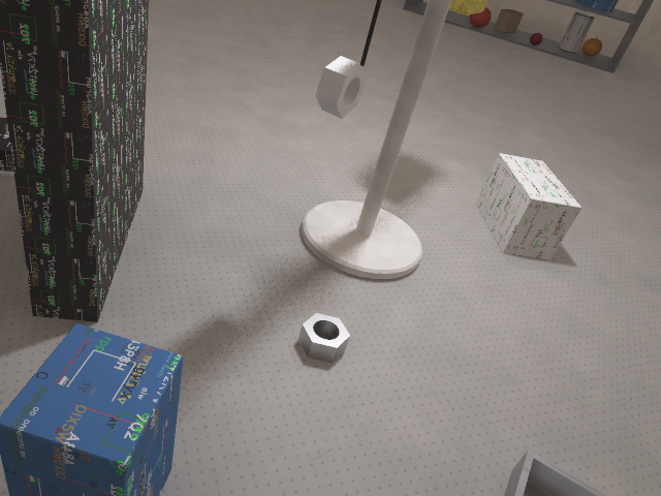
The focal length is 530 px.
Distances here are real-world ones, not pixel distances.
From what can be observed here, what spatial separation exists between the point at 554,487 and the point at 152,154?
58.8 centimetres

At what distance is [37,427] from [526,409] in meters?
0.405

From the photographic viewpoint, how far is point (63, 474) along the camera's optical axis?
0.248 m

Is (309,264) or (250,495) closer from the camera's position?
(250,495)

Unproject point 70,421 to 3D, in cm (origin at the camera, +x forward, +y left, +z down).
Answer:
(24.4, 12.4, 8.3)

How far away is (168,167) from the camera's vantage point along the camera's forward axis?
0.683 m

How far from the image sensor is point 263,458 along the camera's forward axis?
0.384 meters

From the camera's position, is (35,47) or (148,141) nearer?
(35,47)

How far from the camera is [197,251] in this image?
1.829 ft

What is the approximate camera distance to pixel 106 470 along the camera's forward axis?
9.39 inches

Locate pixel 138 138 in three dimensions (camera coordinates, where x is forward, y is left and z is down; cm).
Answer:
(54.6, 20.3, -11.6)

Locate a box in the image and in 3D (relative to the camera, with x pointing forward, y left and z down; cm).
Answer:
(93,420), at (24.7, 11.5, 8.3)

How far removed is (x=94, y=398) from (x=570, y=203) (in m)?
0.598

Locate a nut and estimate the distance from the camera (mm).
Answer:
(338, 85), 408 mm

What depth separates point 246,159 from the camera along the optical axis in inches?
29.56

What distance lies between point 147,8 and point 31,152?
0.226 m

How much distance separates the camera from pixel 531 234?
2.259 ft

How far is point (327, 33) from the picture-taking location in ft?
4.728

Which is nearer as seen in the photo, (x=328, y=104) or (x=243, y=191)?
(x=328, y=104)
